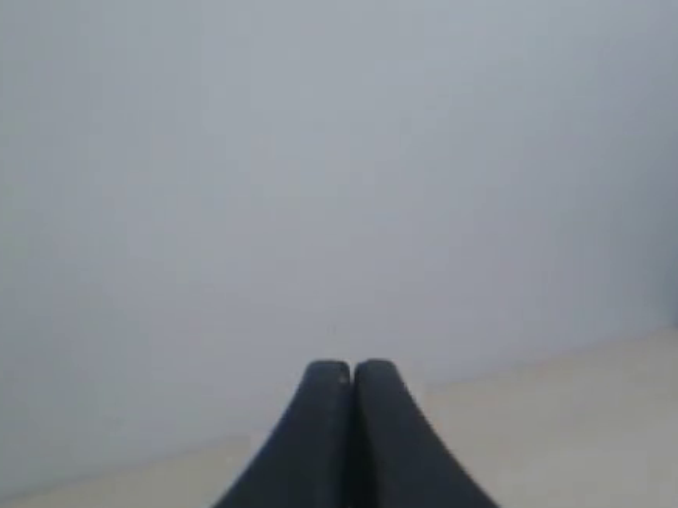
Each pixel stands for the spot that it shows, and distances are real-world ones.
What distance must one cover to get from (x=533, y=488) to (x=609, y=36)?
0.359 meters

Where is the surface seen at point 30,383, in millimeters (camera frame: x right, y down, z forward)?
(-254, 106, 645)

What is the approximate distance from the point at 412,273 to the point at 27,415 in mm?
345

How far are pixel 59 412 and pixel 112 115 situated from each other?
0.261m

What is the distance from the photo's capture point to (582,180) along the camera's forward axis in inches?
26.22

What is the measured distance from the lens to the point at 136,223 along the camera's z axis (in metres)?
0.608

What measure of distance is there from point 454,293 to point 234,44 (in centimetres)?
29.2

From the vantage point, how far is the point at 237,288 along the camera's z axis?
64.6 cm

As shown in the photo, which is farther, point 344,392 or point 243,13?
point 243,13

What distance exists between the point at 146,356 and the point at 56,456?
0.379 feet

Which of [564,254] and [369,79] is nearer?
[369,79]

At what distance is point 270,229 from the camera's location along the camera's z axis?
631mm

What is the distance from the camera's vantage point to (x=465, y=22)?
0.588m

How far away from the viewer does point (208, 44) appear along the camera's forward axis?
0.559 meters

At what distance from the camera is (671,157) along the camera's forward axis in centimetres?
67.3

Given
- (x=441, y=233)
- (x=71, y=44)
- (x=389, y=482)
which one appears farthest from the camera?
(x=441, y=233)

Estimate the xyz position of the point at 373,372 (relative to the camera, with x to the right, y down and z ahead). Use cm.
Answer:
(0.5, 1.7, 11.3)

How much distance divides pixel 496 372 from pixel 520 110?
24.9 cm

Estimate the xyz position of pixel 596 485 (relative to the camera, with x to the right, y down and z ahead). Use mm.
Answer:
(179, 160, 543)

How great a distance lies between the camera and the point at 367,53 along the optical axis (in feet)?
1.914

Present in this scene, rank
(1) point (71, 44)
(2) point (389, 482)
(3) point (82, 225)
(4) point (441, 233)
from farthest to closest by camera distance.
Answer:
(4) point (441, 233) > (3) point (82, 225) > (1) point (71, 44) > (2) point (389, 482)

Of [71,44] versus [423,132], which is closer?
[71,44]

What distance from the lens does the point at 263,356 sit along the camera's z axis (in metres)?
0.674
